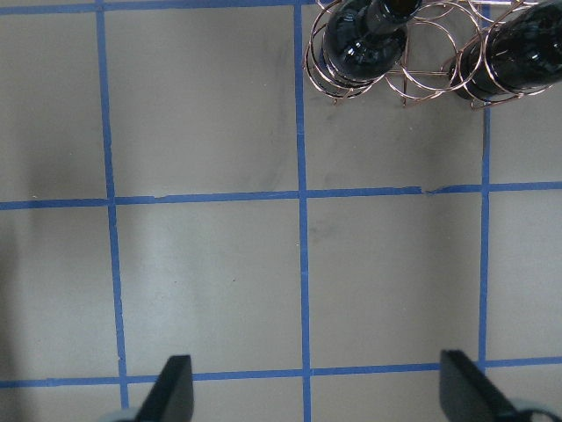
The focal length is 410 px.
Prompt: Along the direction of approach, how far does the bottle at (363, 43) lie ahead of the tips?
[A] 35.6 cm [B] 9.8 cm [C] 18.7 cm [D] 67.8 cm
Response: [C]

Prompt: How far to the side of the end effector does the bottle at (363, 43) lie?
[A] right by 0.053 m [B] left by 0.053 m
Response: [A]

